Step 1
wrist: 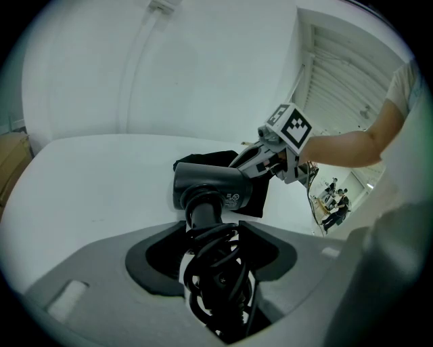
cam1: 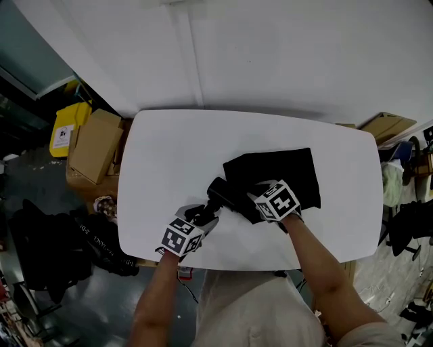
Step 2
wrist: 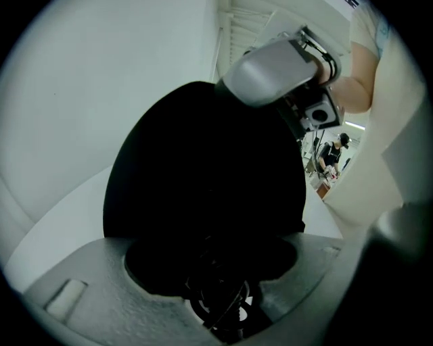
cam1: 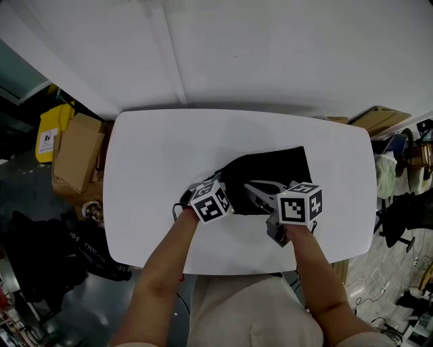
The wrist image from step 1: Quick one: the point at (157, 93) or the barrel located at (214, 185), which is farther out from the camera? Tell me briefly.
The point at (157, 93) is farther.
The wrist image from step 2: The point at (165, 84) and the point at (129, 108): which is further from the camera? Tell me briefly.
The point at (165, 84), it's more distant.
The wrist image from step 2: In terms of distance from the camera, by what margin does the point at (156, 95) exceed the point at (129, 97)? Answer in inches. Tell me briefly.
Estimated 5.3 inches.
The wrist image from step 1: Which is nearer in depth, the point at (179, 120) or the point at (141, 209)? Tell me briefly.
Looks like the point at (141, 209).
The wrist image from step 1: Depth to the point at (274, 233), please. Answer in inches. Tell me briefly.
Depth: 2.9 inches.
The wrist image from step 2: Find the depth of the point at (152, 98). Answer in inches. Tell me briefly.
Approximately 14.7 inches.
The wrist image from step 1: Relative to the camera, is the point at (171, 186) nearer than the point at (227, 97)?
Yes.
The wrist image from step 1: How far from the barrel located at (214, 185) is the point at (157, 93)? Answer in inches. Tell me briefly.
I get 16.4 inches.
